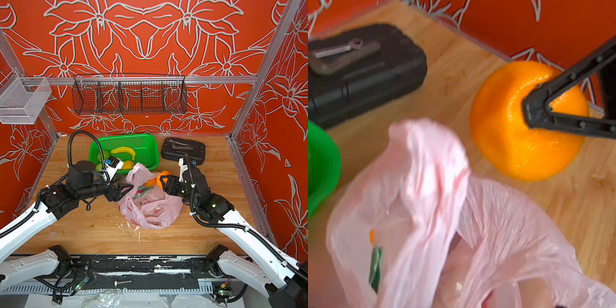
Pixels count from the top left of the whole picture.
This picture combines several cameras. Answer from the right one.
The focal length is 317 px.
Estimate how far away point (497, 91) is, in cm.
20.0
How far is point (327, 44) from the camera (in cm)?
52.7
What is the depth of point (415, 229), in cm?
10.2
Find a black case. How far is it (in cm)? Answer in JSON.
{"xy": [347, 86], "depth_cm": 47.8}
